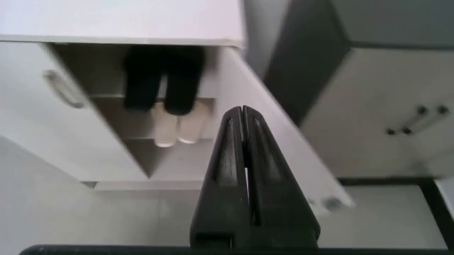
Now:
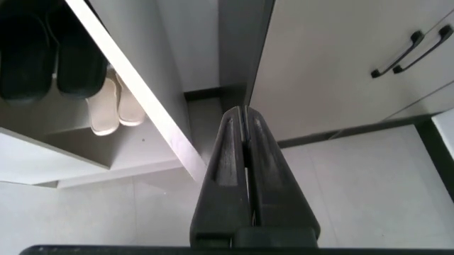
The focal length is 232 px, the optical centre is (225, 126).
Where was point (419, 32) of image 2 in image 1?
[424, 108]
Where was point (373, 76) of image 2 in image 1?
[388, 134]
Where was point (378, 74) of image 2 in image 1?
[392, 133]
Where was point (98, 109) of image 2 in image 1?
[164, 125]
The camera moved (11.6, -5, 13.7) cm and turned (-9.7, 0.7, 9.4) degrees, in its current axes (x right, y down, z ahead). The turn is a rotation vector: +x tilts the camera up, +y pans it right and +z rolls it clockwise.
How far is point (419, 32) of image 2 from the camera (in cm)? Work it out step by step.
In image 1: (424, 108)
Lens distortion: small
With the camera's turn undone = (424, 108) rotated by (9.7, -0.7, -9.4) degrees = (418, 35)
Parallax in y = 35 - 32 = 3 px, too small to triangulate
Depth by eye ~ 36.4 cm
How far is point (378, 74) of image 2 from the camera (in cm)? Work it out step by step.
In image 1: (392, 133)
Lens distortion: small
With the camera's turn undone = (392, 133) rotated by (9.7, -0.7, -9.4) degrees = (387, 66)
Parallax in x = 387 - 378 = 9 px, too small to triangulate
Depth by eye ~ 47.3 cm
